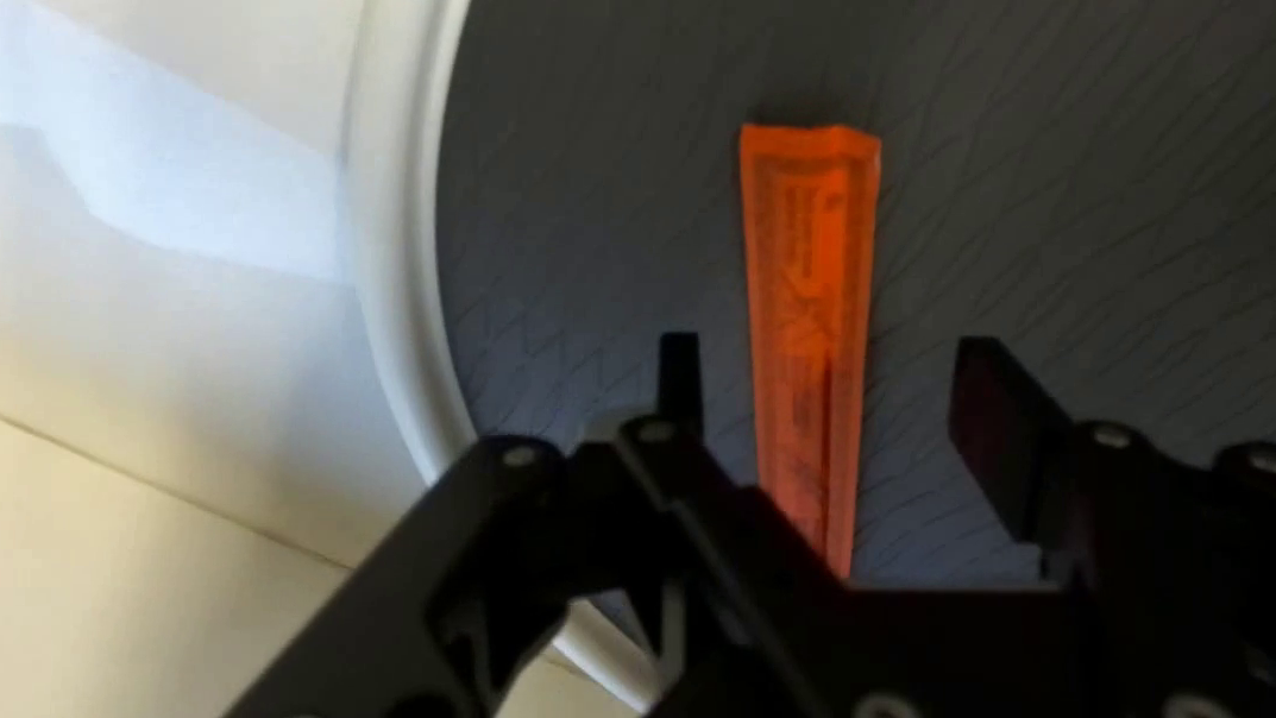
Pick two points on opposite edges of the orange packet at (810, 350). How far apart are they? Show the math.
True size: about 2.5 cm
Edges: (750, 350), (866, 350)
Size in pixels = 866 - 750 = 116 px
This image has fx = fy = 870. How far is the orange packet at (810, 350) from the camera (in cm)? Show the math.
Depth = focal length * true size / size in pixels = 870 * 2.5 / 116 = 18.8 cm
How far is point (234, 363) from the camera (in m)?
0.273
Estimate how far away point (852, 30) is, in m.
0.154
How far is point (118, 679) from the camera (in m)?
0.297
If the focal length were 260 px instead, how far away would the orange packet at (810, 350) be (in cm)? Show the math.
Depth = focal length * true size / size in pixels = 260 * 2.5 / 116 = 5.6 cm
